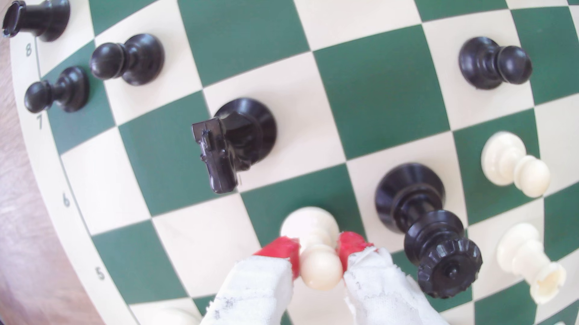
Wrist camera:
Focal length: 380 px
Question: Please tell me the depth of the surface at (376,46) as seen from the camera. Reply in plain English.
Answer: It's about 110 mm away.

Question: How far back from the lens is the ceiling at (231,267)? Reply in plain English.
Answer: I'd need a view that shows the ceiling, and this one doesn't.

